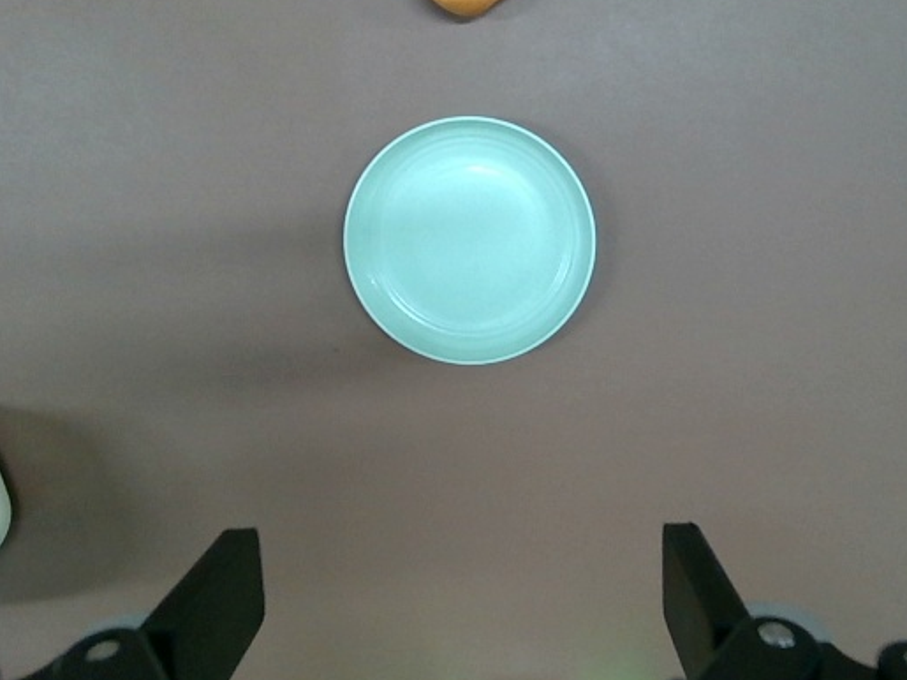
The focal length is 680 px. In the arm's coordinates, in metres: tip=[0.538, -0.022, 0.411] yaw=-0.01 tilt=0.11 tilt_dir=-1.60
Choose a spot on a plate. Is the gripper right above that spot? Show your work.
Plate: pixel (469, 240)
Going straight down, the gripper lands at: (502, 232)
Error right in the image ≈ -0.027 m
Error up in the image ≈ -0.005 m
Image right, in the arm's axes = (cos(yaw), sin(yaw)) = (cos(-0.01), sin(-0.01)) = (1.000, -0.010)
Image up, in the arm's axes = (-sin(yaw), cos(yaw)) = (0.010, 1.000)
Move = error right × image right + error up × image up = -0.027 × (1.000, -0.010) + (-0.005) × (0.010, 1.000) = (-0.027, -0.005) m
Target = tip + move = (0.538, -0.022) + (-0.027, -0.005) = (0.511, -0.027) m
Length of the move = √((-0.027)² + (-0.005)²) = 0.027 m
Lined up (within 0.02 m)? 0.027 ≥ 0.02, so no
